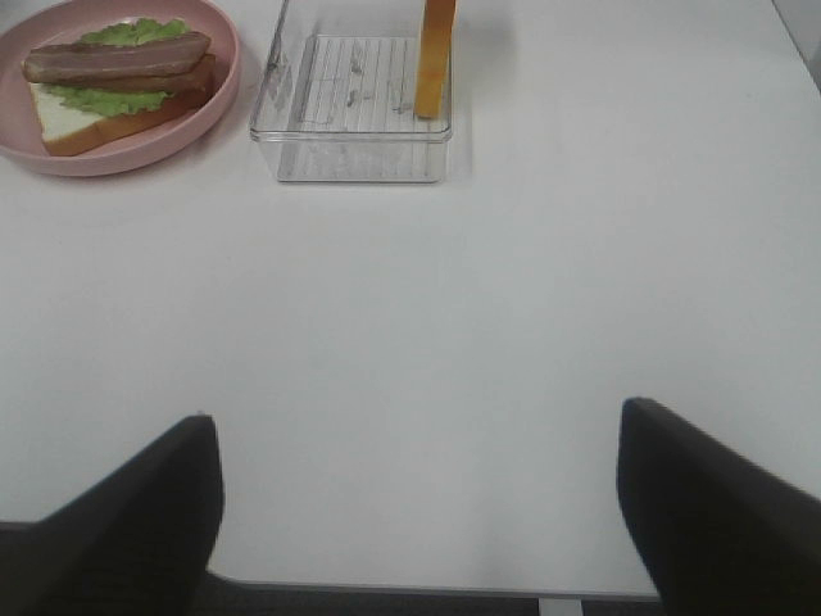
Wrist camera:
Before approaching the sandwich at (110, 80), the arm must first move 8.1 inches to the left and 1.8 inches up.
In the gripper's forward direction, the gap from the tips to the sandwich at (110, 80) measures 15.2 inches.
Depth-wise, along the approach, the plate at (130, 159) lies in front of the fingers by 13.6 inches.
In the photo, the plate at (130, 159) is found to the left of the gripper.
